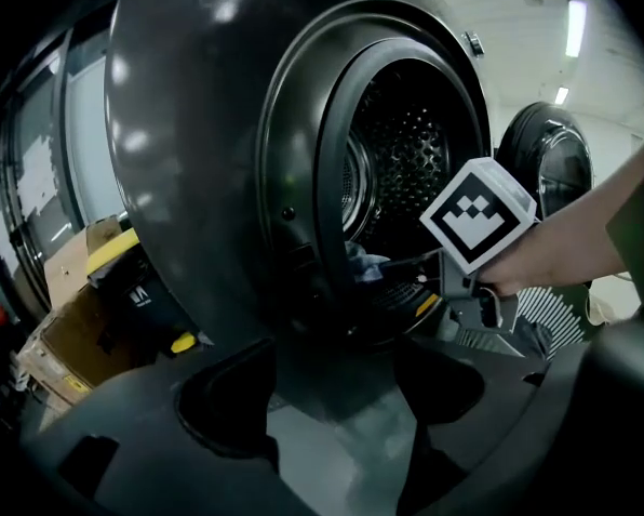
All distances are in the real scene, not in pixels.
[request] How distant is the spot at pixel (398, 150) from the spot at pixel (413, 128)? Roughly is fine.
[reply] 10cm.
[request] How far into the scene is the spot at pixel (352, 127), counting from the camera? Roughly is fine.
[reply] 49cm.
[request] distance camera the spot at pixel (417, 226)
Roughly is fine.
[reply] 48cm.
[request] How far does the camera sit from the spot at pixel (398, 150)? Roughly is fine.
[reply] 46cm.
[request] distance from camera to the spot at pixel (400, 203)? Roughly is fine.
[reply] 54cm.
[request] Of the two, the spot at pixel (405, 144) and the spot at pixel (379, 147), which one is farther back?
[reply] The spot at pixel (379, 147).
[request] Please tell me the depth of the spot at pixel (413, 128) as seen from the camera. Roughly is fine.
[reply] 37cm.
